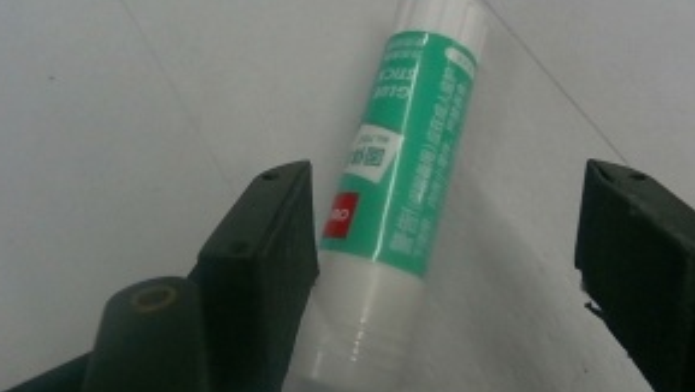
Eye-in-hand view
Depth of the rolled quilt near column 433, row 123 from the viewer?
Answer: No rolled quilt visible.
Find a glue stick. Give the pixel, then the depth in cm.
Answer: column 402, row 181, 11.3 centimetres
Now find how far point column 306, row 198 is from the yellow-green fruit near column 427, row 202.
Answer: Can't see any yellow-green fruit.
